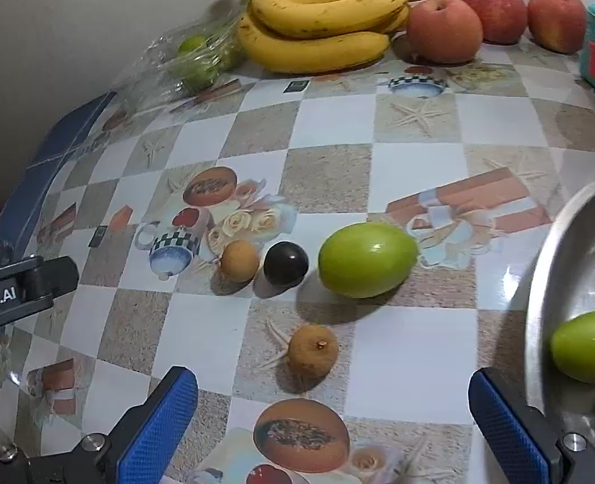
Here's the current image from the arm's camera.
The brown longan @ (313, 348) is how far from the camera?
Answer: 160 millimeters
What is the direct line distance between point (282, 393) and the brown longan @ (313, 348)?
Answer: 38 millimeters
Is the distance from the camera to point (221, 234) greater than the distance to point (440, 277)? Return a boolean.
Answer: true
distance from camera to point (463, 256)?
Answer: 180 millimeters
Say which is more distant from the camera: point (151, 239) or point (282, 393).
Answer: point (151, 239)
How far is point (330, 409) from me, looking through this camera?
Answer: 162 millimeters
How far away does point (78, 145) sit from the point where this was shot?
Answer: 462 millimeters
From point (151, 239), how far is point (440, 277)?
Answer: 225 millimeters
